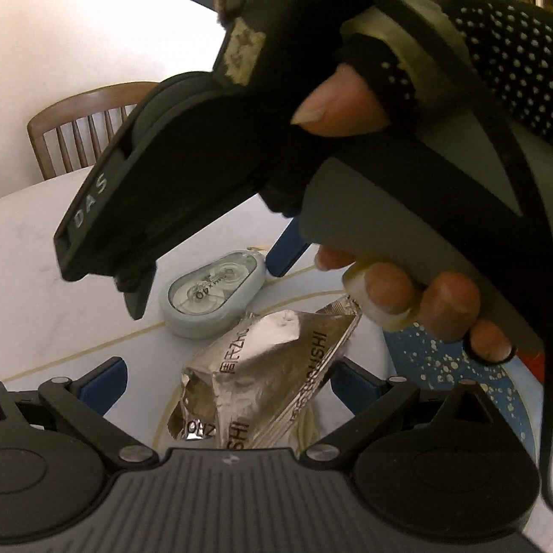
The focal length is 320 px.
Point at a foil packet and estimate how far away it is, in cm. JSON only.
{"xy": [246, 389], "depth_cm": 10.4}
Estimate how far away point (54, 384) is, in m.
0.09
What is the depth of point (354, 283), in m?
0.09
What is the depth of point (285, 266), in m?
0.20
